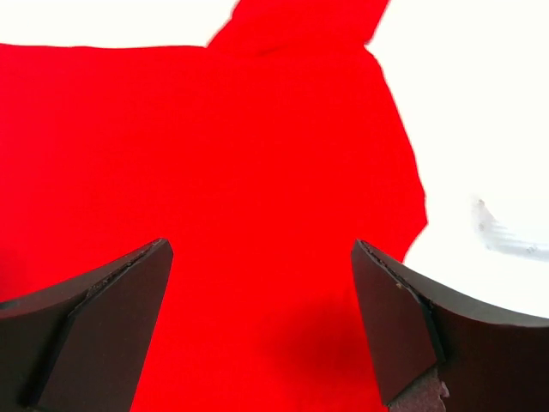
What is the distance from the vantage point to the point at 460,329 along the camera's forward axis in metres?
0.065

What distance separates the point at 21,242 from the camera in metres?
0.393

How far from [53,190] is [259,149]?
0.255m

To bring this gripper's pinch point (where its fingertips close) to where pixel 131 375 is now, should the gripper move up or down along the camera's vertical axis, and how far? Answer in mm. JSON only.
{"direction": "down", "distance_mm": 39}

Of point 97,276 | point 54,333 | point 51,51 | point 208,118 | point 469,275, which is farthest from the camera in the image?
point 51,51

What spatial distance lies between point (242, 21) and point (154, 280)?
35.4cm

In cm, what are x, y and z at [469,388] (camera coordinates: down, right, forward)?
(3.4, 3.8, 6.4)

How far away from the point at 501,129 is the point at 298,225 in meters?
0.218

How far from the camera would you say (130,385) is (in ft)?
0.365

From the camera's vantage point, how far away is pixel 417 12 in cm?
35.3

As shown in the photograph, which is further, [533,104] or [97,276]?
[533,104]

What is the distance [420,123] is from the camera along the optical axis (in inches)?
13.37

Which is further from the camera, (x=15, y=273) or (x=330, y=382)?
(x=15, y=273)

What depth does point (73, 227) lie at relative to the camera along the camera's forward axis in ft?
1.281

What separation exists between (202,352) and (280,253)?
133mm

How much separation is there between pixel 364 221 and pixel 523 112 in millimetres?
185

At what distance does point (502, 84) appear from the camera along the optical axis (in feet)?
1.075

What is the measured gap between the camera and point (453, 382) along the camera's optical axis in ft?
0.221

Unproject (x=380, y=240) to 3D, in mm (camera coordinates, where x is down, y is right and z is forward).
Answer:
(29, 104, 331)

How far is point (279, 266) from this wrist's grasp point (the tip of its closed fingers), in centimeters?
20.1

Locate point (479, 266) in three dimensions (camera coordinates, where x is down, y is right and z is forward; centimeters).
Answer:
(5.2, 19.3, 31.5)

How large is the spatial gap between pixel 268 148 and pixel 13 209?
31.8 cm

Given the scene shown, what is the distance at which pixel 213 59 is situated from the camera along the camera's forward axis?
0.384 m

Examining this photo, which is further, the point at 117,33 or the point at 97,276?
the point at 117,33

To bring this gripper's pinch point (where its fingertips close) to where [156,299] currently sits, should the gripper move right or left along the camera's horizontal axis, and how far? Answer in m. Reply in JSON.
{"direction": "left", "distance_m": 0.040}

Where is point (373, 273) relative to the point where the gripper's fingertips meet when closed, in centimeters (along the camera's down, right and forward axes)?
(0.6, 4.2, -2.9)

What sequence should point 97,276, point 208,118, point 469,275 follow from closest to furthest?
1. point 97,276
2. point 469,275
3. point 208,118
